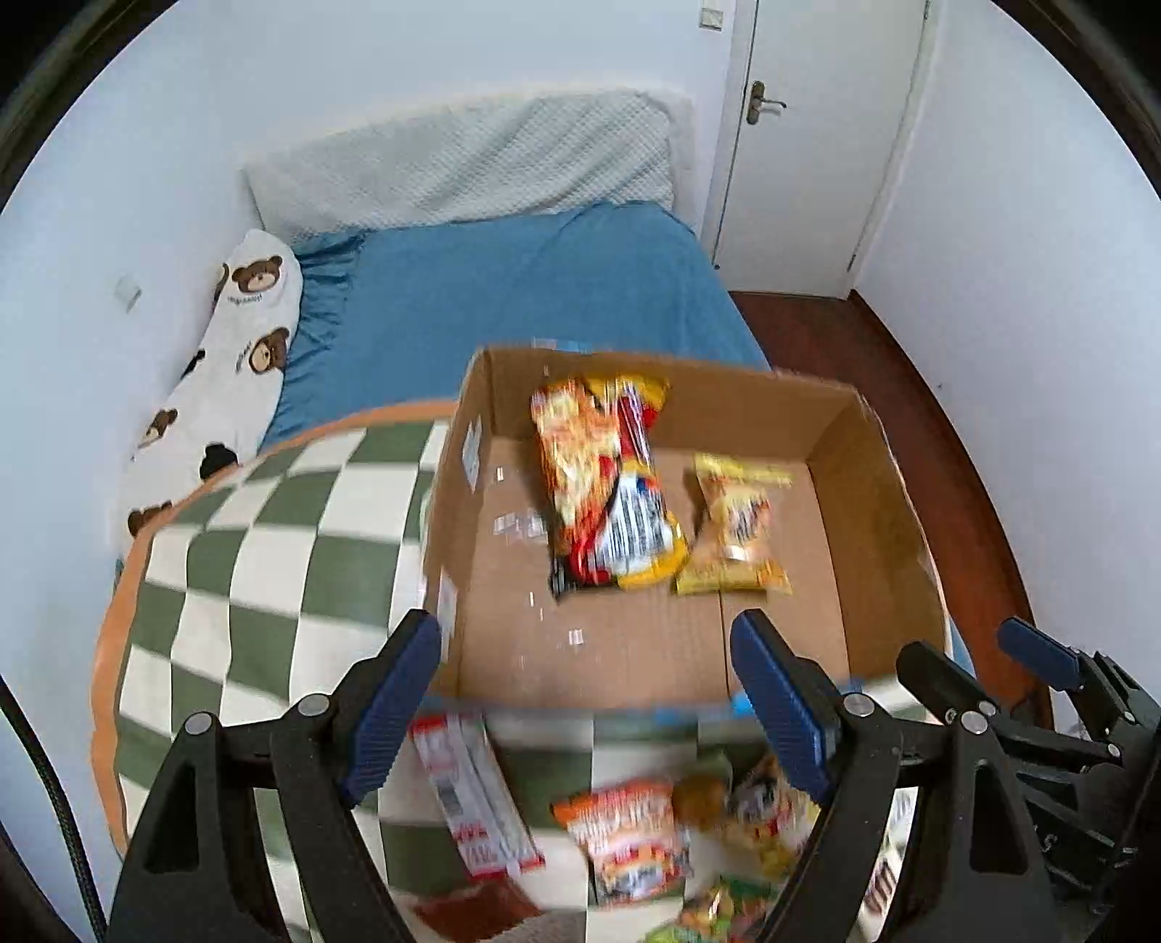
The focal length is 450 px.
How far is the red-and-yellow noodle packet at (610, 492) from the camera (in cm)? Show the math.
True size ~ 16.2 cm
Edges: (596, 377), (622, 588)
Size in the image = sqrt((622 - 596)**2 + (588 - 377)**2) = 213 px
Distance = focal length * true size / size in the image = 450 * 16.2 / 213 = 34.2 cm
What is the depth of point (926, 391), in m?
1.509
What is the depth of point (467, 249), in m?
1.148
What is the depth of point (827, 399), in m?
0.344
